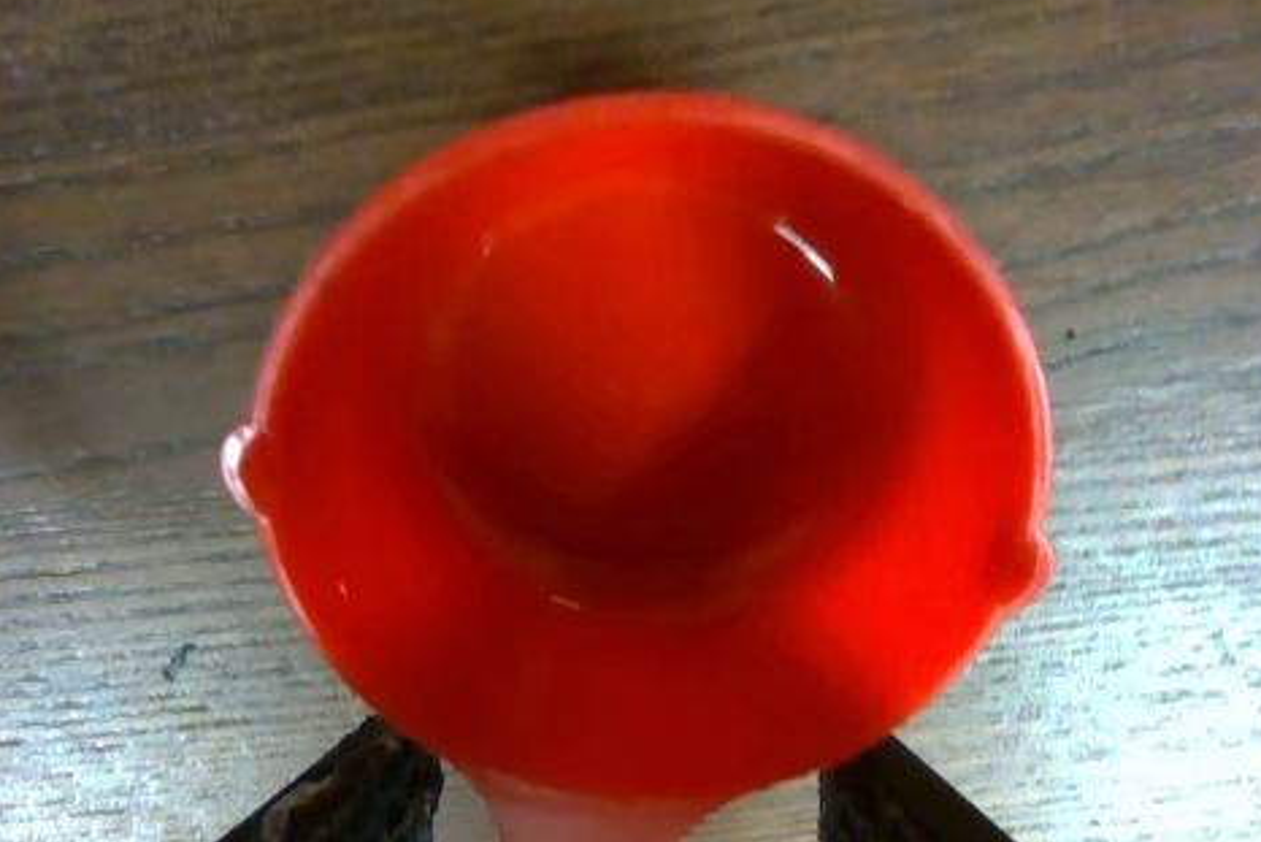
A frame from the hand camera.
How wide is the red scoop, for grasping purposes?
(A) 6.1 cm
(B) 3.2 cm
(C) 1.7 cm
(A)

How far back from the lens is the red scoop?
(A) 13.7 cm
(B) 4.0 cm
(C) 6.0 cm
(D) 9.1 cm
(D)

